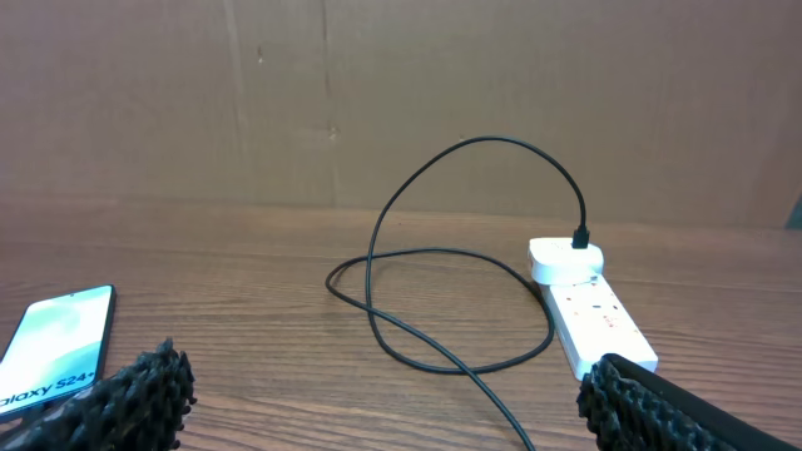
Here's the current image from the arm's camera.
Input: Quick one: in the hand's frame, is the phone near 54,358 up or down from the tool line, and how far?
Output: Down: 17.4 cm.
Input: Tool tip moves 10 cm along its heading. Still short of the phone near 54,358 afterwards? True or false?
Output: True.
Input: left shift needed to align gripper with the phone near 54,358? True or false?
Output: True.
